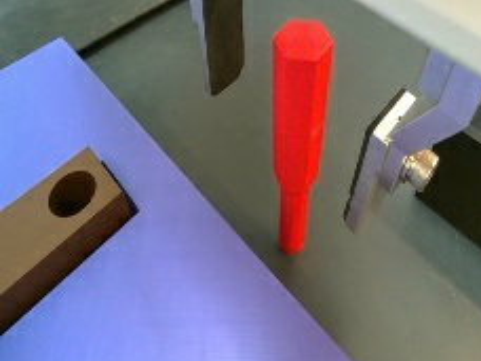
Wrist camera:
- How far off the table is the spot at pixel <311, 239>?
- about 0 inches
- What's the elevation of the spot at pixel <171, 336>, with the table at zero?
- about 2 inches
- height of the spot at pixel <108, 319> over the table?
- about 2 inches
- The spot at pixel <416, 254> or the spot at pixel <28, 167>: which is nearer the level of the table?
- the spot at pixel <416, 254>
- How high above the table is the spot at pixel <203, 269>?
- about 2 inches
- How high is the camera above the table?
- about 6 inches
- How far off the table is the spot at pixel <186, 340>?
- about 2 inches
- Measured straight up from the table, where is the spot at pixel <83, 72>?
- about 2 inches
